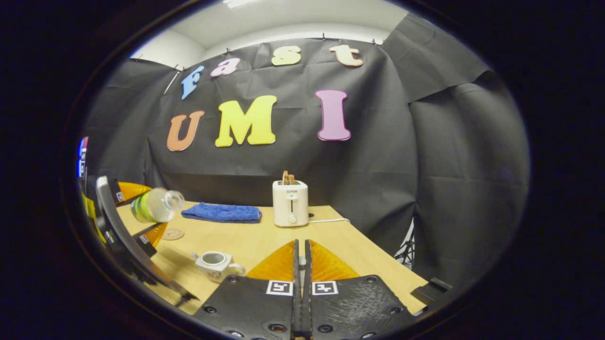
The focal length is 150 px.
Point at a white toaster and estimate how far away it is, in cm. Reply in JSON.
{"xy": [290, 195], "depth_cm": 50.6}
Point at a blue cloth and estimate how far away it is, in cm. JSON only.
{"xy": [228, 214], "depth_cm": 54.1}
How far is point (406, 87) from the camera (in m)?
0.543
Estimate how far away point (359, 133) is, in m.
0.706
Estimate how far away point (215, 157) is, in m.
0.720
